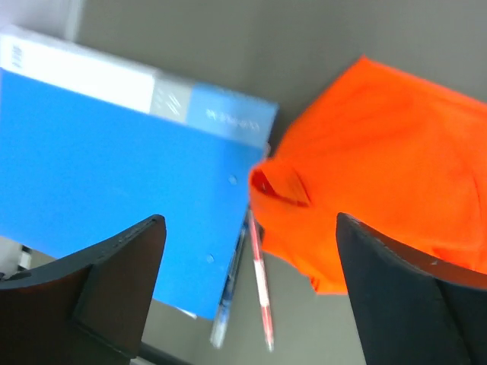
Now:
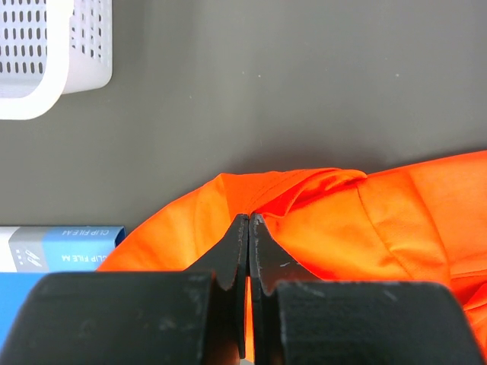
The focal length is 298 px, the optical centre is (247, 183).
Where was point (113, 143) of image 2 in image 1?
[305, 20]
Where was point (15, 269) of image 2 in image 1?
[148, 110]
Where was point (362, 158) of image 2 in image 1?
out of view
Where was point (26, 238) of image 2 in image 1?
[174, 83]
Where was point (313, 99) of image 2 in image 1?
out of view
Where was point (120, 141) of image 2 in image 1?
[313, 20]
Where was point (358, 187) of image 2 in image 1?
out of view
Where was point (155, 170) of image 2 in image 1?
[338, 61]
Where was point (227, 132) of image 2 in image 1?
[428, 48]
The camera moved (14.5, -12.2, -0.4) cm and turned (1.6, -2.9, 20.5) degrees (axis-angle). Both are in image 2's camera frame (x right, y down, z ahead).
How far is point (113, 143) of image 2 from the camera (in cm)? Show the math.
Same point in image 1: (305, 20)
Lens distortion: small
With the camera's turn undone = (305, 20) rotated by (-1.6, 2.9, -20.5) degrees = (260, 17)
Shift in x = 260 - 113 = 147 px
Pixels from centre = 260 - 247 = 13 px
Depth = (focal length * move right - pixels from centre * move ahead) / shift = (298 * 14.5 - 13 * (-0.4)) / 147 = (4321 - (-5.2)) / 147 = 4326.2 / 147 = 29.4 cm
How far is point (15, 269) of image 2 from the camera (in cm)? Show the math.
Same point in image 1: (148, 110)
Lens distortion: small
With the camera's turn undone = (148, 110) rotated by (-1.6, 2.9, -20.5) degrees = (147, 155)
Shift in x = 147 - 15 = 132 px
Pixels from centre = 147 - 247 = -100 px
Depth = (focal length * move right - pixels from centre * move ahead) / shift = (298 * 14.5 - (-100) * (-0.4)) / 132 = (4321 - 40) / 132 = 4281 / 132 = 32.4 cm
